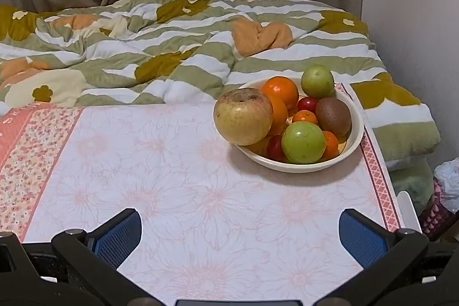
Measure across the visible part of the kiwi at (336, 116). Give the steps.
Physical size ≈ 5.6 cm
Edge pixels: (315, 108), (351, 123)
Size in pixels = √((351 − 315)² + (123 − 108)²) = 39 px
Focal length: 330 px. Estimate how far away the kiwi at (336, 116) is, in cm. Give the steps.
Depth = focal length × physical size / size in pixels = 330 × 5.6 / 39 = 47.4 cm
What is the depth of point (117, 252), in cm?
10.5
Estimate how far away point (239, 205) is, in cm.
37.9
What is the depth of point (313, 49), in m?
0.99
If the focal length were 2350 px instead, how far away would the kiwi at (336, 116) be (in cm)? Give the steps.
Depth = focal length × physical size / size in pixels = 2350 × 5.6 / 39 = 337.4 cm
